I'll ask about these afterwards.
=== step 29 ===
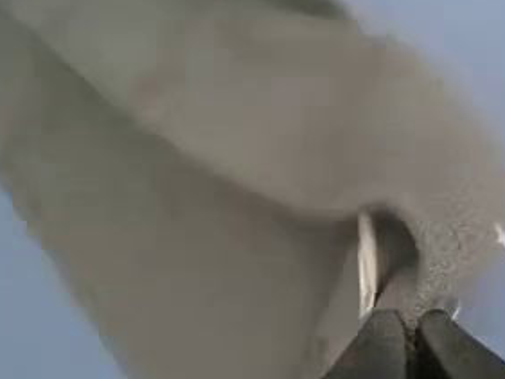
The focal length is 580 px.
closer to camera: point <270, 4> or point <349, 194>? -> point <349, 194>
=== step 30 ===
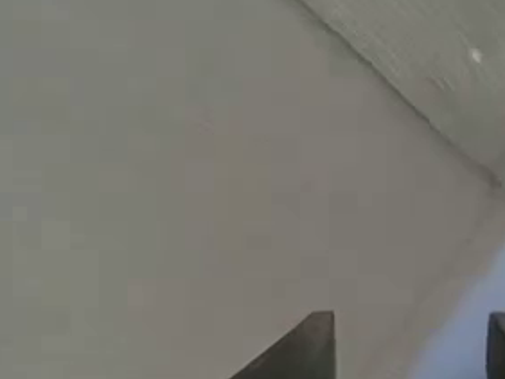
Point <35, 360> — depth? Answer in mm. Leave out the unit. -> 272
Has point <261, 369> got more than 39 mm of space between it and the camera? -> yes
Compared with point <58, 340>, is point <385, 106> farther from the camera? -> no
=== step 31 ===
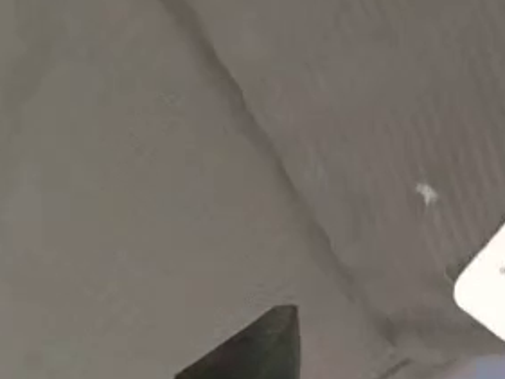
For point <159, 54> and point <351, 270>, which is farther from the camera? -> point <351, 270>
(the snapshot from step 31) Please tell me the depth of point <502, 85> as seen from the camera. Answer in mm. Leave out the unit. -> 139
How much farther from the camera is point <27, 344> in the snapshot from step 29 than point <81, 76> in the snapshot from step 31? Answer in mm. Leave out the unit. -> 305
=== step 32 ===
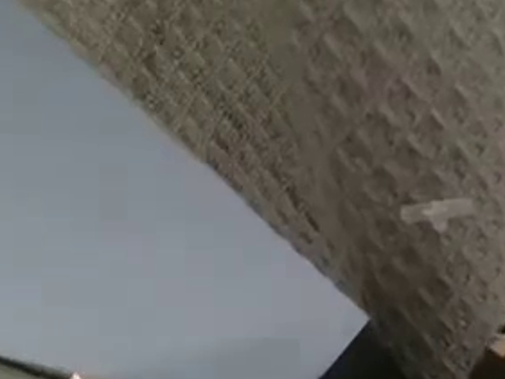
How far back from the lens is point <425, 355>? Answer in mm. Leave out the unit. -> 80
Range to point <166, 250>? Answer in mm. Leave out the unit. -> 231
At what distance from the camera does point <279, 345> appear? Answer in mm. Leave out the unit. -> 274
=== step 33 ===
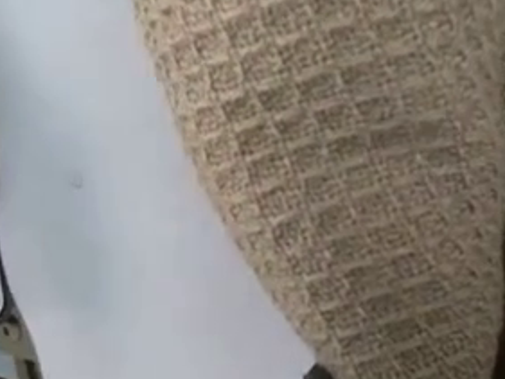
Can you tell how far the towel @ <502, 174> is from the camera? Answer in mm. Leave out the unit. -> 68
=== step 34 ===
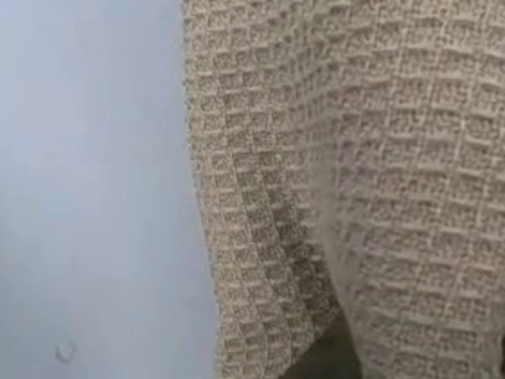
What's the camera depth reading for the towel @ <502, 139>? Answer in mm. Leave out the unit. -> 76
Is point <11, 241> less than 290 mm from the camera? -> yes
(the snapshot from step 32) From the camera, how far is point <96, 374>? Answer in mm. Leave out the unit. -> 286
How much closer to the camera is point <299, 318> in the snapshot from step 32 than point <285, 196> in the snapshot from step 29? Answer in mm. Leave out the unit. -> 120
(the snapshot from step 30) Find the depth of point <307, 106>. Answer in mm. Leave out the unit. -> 231
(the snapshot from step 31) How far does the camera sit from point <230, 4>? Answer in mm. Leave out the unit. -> 134
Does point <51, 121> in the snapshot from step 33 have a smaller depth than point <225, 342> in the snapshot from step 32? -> yes
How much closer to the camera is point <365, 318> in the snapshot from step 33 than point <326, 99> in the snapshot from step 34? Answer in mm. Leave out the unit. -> 21
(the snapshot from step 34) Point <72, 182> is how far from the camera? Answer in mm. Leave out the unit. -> 141
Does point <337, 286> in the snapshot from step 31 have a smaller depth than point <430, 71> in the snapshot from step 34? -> no
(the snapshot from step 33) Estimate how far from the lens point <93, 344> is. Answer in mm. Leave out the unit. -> 177
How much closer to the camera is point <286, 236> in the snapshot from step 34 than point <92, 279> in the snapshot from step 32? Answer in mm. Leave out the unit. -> 130
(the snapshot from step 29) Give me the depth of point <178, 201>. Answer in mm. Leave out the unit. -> 416
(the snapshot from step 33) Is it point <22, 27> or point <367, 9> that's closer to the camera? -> point <367, 9>
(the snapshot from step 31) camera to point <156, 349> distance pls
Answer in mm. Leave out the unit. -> 171
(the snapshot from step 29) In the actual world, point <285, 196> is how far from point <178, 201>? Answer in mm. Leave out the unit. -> 79
